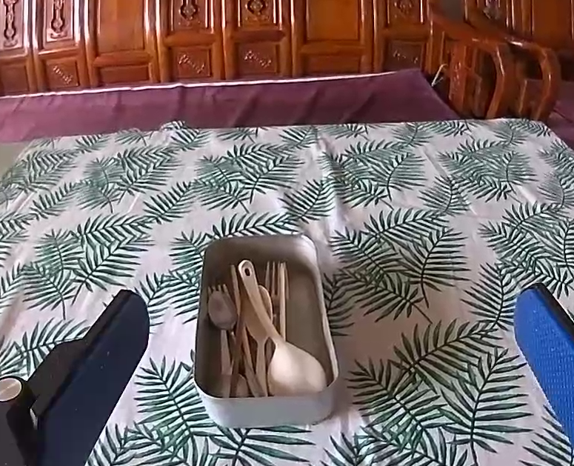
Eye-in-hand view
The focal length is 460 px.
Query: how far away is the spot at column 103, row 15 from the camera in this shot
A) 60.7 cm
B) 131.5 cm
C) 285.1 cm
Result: B
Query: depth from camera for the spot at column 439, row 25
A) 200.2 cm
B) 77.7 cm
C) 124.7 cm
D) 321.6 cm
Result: C
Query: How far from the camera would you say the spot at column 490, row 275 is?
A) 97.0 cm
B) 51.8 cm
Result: B
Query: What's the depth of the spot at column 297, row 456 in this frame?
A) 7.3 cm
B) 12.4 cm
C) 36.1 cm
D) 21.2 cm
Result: C
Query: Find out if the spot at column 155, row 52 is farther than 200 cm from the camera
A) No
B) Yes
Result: A
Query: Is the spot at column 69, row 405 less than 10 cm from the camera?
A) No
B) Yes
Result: B
